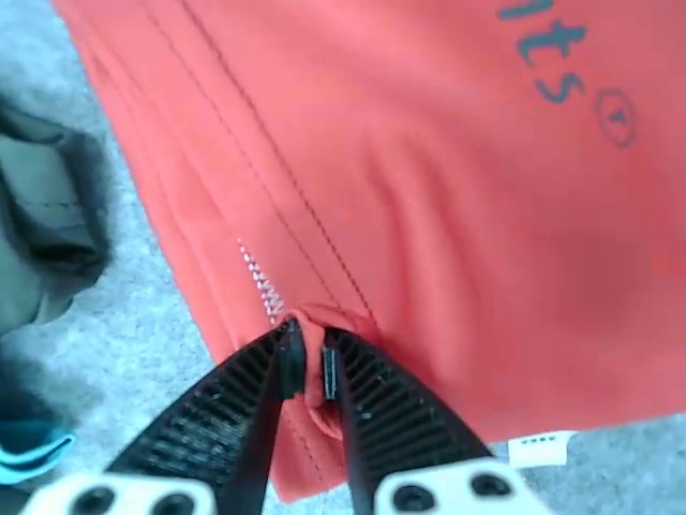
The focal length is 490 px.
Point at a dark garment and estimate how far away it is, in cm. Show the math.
Position in the image: (50, 256)
Edge pixels: (52, 123), (52, 319)
Size in the image = 319 - 123 = 196 px
True size ~ 4.2 cm
Distance = focal length * true size / size in the image = 490 * 4.2 / 196 = 10.5 cm
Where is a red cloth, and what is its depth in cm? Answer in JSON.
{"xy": [451, 172], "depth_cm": 11.0}
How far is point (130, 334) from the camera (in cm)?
12.7
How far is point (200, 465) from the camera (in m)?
0.081
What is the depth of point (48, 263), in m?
0.104
